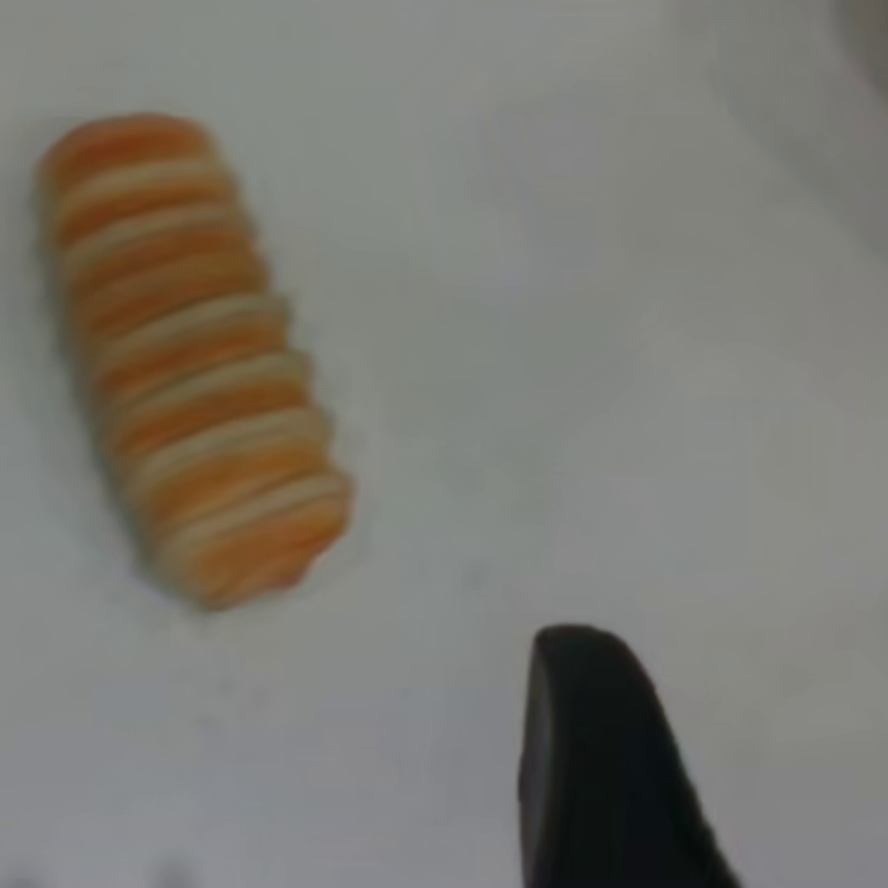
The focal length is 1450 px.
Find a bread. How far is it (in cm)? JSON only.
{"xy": [210, 420], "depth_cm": 38.9}
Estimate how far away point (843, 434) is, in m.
0.47
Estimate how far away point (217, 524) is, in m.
0.38
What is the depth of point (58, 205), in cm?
41.4
